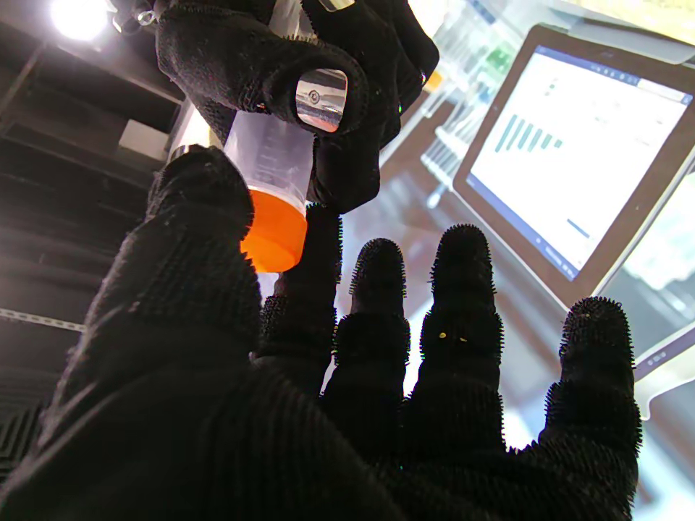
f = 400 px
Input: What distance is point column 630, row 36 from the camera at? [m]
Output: Roughly 0.660 m from the viewpoint.
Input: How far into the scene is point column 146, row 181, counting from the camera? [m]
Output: Somewhere near 3.734 m.
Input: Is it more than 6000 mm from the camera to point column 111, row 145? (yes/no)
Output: no
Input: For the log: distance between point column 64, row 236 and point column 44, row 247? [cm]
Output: approx 21.8 cm
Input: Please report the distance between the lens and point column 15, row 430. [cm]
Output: It's roughly 172.0 cm from the lens.
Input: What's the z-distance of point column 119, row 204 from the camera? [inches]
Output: Maybe 145.3 in.
